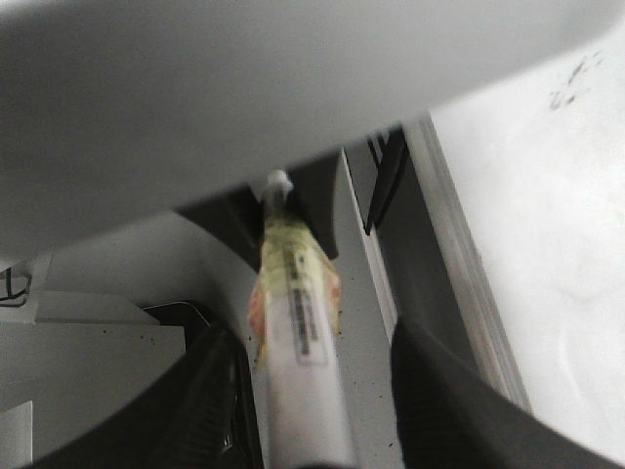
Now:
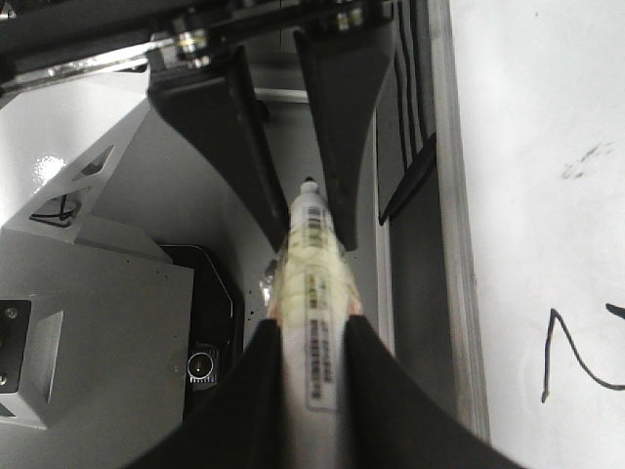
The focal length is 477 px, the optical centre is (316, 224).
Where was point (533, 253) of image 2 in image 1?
[540, 205]
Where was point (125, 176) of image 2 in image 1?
[97, 245]
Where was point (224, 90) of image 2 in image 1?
moved
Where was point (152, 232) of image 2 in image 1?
[133, 296]
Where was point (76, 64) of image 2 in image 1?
moved
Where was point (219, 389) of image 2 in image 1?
on the gripper
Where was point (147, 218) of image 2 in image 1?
[128, 284]
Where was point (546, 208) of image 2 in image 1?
[541, 149]
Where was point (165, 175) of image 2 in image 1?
[139, 235]
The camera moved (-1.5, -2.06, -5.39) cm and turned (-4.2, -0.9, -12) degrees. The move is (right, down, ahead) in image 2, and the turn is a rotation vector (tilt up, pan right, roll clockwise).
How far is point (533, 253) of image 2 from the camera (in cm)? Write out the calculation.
Same point in image 1: (540, 205)
Lens distortion: small
Corrected for the turn = (540, 205) rotated by (4.2, 0.9, 12) degrees = (552, 218)
Shift in y = 218 - 253 = -35 px
Pixels from centre = 218 - 224 = -6 px
Depth = (focal length · move down - pixels from centre · move ahead) / shift = (477 · (-2.06) - (-6) · (-5.39)) / (-35) = (-982.62 - 32.34) / (-35) = -1014.96 / (-35) = 29.0 cm
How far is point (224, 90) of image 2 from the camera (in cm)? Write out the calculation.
Same point in image 1: it moved, so can't triangulate
Depth by eye ≈ 11.7 cm
